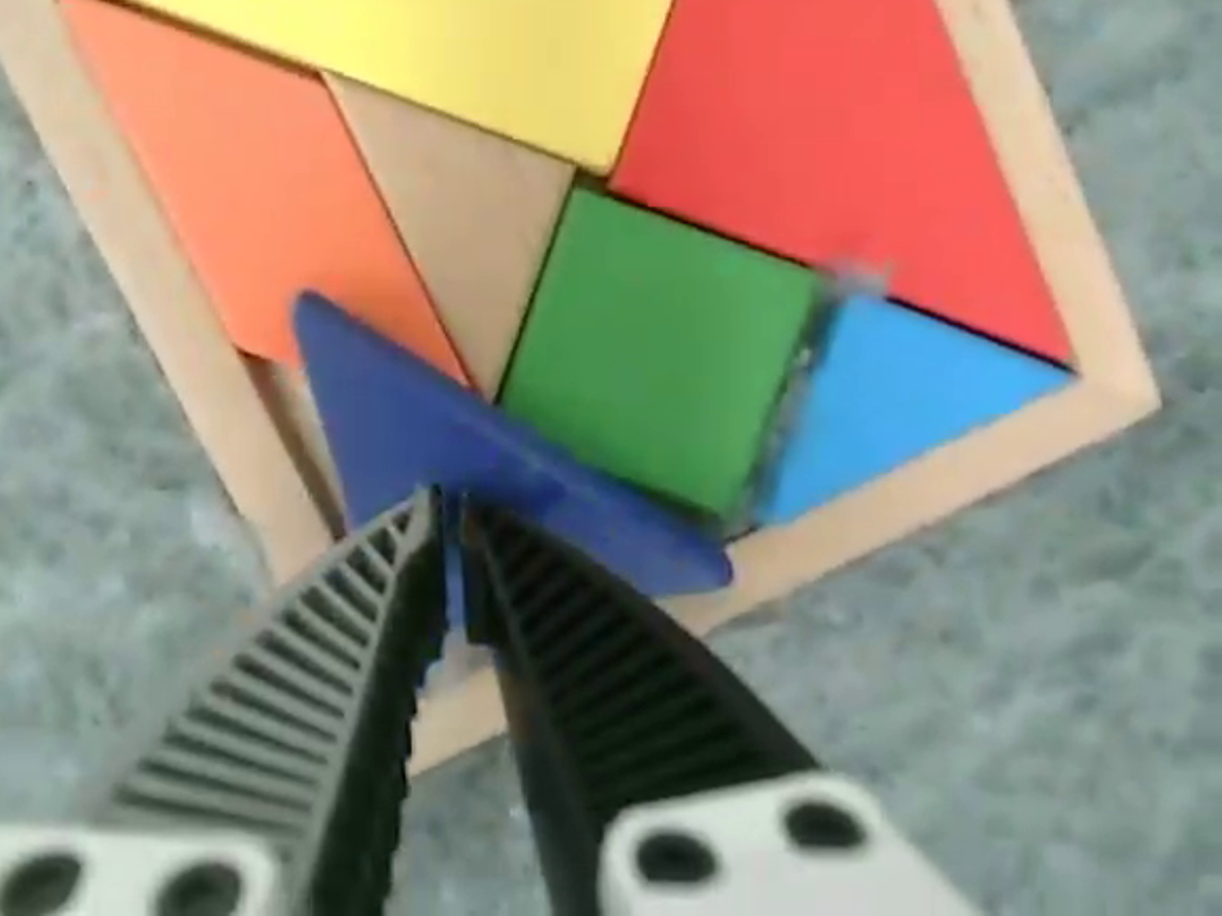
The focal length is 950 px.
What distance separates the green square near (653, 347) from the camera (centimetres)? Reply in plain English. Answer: Looks like 12.6 centimeters.
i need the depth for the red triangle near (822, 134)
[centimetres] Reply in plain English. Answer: It's 12.5 centimeters away.
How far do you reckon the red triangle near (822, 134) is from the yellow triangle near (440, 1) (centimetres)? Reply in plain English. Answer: The distance is about 5.2 centimeters.
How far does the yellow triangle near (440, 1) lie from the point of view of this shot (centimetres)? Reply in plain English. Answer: It's roughly 12.1 centimeters from the lens.
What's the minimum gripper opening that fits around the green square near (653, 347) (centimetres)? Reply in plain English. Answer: Around 3.5 centimeters, I'd say.
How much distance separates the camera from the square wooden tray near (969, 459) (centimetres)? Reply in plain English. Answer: The camera is 13.1 centimeters from the square wooden tray near (969, 459).
